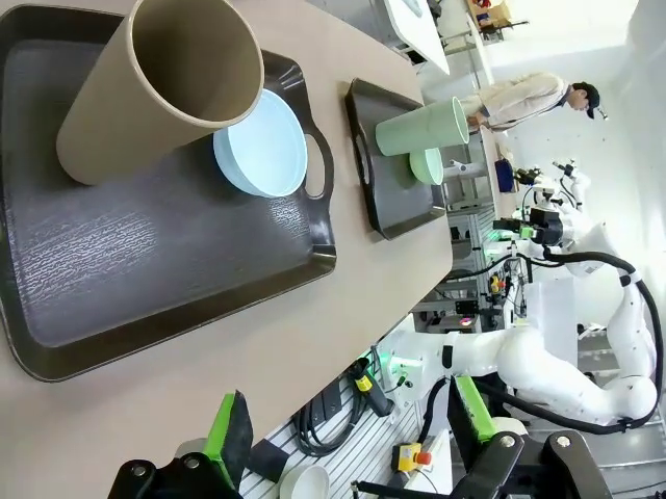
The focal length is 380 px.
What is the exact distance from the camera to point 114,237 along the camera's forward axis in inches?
10.66

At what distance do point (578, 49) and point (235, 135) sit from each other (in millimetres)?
4513

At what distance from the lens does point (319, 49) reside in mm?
561

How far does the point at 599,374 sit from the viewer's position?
3.84 meters

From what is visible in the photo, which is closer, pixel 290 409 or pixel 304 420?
pixel 290 409

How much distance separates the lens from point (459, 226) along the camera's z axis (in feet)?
8.04

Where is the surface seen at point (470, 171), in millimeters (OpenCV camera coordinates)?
(897, -543, 2286)

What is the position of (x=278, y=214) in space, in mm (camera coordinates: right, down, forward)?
(-63, -48, 440)

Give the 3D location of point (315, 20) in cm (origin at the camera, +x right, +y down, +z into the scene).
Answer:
(-2.8, -40.3, 56.1)

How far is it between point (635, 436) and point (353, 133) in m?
3.88

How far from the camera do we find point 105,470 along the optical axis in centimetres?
23.5

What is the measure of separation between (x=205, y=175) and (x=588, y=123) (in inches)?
215.16

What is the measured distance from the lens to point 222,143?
320mm

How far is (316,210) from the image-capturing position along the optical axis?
0.49m

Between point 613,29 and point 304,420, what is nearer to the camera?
point 304,420

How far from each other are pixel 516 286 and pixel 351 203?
2.24 m

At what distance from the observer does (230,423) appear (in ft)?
0.36

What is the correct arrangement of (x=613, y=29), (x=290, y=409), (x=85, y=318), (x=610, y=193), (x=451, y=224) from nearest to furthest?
(x=85, y=318)
(x=290, y=409)
(x=451, y=224)
(x=613, y=29)
(x=610, y=193)

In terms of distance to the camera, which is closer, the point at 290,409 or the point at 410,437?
the point at 290,409

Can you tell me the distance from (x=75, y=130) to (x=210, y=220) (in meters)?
0.18

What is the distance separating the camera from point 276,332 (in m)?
0.43

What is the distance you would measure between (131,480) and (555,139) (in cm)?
566.3

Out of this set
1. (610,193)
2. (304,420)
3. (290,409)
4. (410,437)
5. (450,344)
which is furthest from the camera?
(610,193)
